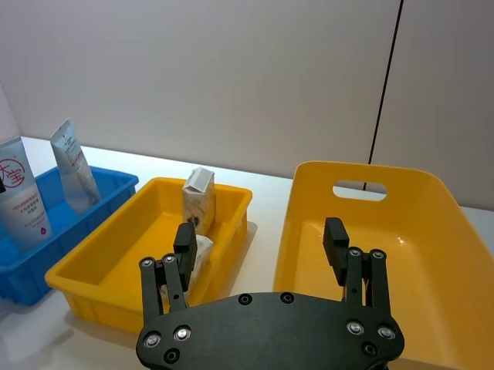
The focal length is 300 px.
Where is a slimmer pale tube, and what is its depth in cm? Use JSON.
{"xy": [73, 165], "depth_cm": 45.0}
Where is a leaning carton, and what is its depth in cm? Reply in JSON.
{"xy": [202, 250], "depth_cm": 31.9}
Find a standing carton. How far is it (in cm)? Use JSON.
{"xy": [198, 199], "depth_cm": 42.0}
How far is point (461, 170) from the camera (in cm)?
55.6
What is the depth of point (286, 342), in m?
0.101
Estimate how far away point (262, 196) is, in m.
0.603
